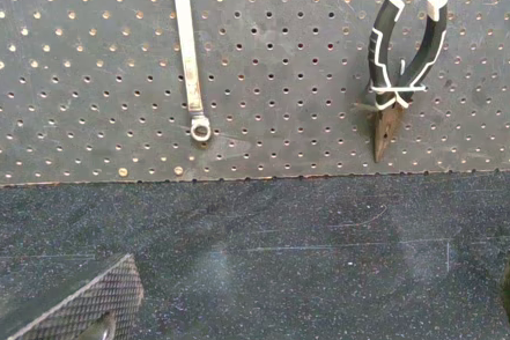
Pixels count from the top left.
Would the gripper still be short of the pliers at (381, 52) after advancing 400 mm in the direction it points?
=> nope
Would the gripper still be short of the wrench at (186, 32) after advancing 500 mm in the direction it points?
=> nope
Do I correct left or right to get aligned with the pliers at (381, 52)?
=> right
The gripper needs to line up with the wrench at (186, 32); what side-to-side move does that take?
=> left 11.7 cm
